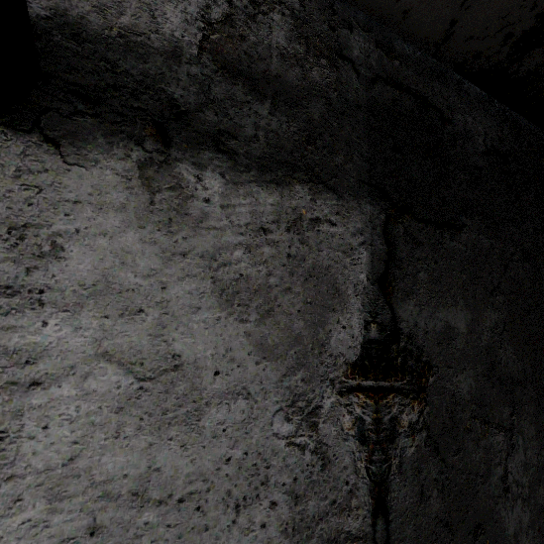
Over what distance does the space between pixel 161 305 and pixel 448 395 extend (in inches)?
81.4

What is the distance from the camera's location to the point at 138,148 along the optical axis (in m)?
1.60

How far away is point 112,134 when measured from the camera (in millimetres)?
1553

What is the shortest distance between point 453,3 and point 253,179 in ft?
8.09

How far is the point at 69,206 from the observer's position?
4.54 ft

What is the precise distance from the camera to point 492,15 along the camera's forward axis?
2.87 m

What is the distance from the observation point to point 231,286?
1671mm

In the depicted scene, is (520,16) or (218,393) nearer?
(218,393)

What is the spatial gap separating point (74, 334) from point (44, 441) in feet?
1.35

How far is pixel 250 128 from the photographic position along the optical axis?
1975mm

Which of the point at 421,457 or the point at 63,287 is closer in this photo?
the point at 63,287

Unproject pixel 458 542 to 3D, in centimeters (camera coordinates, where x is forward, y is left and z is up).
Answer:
(201, -117, -172)

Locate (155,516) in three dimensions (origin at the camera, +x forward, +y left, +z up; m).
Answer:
(1.26, 0.49, -1.03)

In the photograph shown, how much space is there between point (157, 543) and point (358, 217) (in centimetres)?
210

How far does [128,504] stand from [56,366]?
2.09ft

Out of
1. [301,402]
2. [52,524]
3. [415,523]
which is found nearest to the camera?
[52,524]

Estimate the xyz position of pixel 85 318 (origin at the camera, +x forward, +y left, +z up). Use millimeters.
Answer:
(1311, 802, -201)

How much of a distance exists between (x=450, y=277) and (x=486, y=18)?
2.26 metres

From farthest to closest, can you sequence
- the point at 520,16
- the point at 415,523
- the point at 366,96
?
the point at 520,16 > the point at 366,96 > the point at 415,523

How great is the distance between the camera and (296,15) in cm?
242

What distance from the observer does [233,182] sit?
1826 mm

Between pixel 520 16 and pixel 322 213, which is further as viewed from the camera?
pixel 520 16

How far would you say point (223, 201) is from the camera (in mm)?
1767
